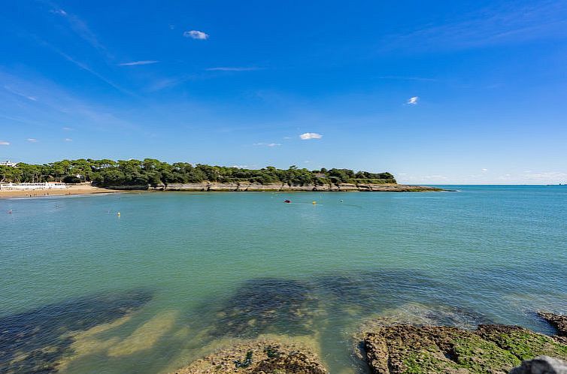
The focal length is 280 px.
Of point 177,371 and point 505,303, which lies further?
point 505,303

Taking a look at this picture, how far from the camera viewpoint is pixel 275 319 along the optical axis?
10.7m

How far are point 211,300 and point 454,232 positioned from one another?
94.6 feet

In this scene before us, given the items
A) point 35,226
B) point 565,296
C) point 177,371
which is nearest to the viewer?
point 177,371

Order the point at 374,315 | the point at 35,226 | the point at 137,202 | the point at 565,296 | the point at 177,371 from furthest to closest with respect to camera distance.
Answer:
the point at 137,202 → the point at 35,226 → the point at 565,296 → the point at 374,315 → the point at 177,371

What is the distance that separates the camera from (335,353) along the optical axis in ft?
28.2

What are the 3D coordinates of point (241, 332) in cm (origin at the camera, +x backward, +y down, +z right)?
(-980, 512, -150)

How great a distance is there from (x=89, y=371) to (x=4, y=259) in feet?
57.5

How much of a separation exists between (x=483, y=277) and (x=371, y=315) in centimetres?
912

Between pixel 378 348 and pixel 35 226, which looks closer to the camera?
pixel 378 348

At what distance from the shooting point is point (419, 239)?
2641 cm

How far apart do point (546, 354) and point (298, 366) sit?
7.11 meters

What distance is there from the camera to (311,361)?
8125mm

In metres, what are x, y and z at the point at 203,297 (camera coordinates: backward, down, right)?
(-12.91, 5.15, -3.72)

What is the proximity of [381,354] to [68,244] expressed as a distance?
85.0 feet

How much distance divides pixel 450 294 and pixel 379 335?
6.25 meters

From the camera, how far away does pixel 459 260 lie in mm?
19312

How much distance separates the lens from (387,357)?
316 inches

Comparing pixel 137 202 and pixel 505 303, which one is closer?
pixel 505 303

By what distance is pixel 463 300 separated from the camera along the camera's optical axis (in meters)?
12.6

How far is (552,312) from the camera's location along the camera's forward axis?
1129 cm

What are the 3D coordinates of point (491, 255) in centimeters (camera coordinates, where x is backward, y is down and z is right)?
(-2078, 514, 1553)

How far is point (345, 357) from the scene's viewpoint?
8.38m
